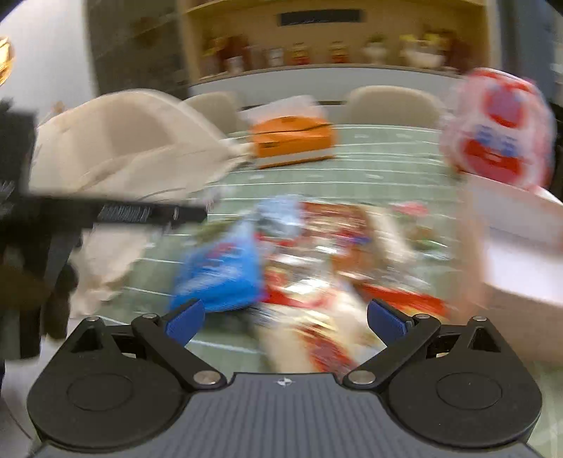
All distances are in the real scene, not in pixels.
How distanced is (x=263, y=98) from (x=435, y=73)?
902 millimetres

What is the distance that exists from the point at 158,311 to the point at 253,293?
0.337ft

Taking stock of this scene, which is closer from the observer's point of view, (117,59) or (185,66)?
(185,66)

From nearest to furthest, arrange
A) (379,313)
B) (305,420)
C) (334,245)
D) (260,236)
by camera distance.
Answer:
(305,420) → (379,313) → (334,245) → (260,236)

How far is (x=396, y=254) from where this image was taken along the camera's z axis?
0.23m

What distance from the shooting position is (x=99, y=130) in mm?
414

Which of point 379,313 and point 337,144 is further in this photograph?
point 337,144

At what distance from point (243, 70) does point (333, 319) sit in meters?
1.51

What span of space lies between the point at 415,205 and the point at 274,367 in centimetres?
26.9

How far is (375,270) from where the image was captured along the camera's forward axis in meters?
0.22

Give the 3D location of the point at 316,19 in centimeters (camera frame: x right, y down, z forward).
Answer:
(18.5, -124.4, 110.8)

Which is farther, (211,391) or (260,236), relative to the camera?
(260,236)

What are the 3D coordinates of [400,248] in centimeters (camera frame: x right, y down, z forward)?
(11.3, 1.0, 23.7)

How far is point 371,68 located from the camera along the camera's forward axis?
40.23 inches

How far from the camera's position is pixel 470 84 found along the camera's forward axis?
299 millimetres

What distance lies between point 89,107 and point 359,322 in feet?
1.98

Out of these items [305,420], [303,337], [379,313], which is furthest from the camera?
[303,337]

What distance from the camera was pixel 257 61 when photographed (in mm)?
1252

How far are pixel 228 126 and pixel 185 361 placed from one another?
4.230 feet

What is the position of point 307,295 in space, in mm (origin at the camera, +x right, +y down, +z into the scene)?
(18, 43, 198)

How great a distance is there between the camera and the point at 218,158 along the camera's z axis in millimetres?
510

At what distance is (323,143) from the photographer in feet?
1.51

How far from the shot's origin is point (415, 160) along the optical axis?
452 millimetres
